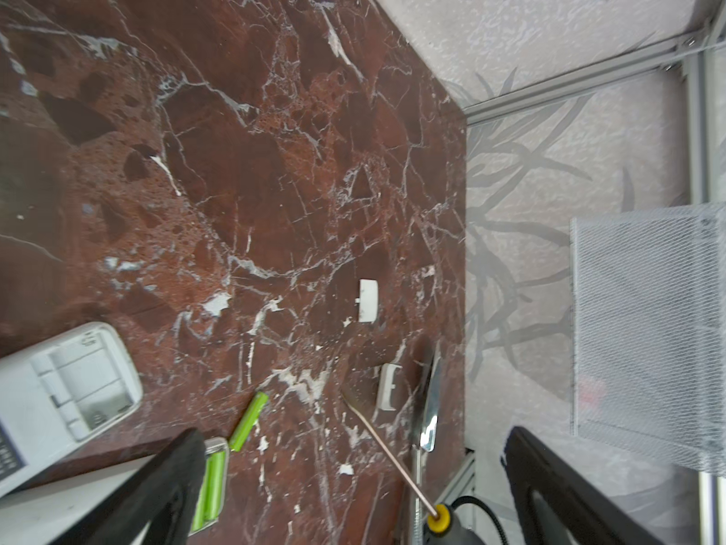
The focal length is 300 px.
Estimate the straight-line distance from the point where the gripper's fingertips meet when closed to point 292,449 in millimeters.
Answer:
231

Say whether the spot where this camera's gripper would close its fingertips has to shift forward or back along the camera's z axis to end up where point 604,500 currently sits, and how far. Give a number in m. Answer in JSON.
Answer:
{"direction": "back", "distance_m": 0.028}

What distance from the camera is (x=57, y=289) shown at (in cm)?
16.1

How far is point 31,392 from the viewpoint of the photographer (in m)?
0.14

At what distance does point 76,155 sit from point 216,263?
0.319 ft

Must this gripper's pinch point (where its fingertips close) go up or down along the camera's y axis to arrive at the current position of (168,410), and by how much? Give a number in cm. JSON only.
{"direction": "down", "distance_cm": 3.7}

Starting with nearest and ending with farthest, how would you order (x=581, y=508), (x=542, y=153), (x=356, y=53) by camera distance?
(x=581, y=508) < (x=356, y=53) < (x=542, y=153)

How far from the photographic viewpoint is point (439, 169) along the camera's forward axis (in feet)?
1.86

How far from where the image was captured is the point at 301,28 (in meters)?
0.30

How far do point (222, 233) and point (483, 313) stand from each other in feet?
2.04

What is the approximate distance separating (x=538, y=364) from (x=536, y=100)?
1.678ft

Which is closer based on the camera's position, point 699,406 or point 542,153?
point 699,406

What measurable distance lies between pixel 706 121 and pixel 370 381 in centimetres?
64.3

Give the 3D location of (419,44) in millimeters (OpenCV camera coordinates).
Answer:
(97, -367, 528)

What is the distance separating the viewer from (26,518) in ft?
0.46

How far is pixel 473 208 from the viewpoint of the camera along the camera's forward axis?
0.73 meters

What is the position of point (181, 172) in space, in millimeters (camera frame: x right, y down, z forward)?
(-128, -66, 211)

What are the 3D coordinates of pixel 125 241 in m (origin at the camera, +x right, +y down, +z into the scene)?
(-0.148, -0.018, 0.185)

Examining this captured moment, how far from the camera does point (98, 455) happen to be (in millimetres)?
175

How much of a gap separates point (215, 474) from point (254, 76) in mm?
295

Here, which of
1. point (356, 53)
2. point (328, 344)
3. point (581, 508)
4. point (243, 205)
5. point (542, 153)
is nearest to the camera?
point (581, 508)

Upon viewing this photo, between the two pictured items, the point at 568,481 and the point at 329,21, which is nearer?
the point at 568,481

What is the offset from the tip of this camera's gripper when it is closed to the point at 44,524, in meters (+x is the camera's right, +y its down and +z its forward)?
(-0.152, 0.064, 0.050)

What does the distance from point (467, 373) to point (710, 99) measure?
0.61 meters

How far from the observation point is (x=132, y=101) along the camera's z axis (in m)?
0.19

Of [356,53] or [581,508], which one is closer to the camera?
[581,508]

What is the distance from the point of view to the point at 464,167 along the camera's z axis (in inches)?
26.52
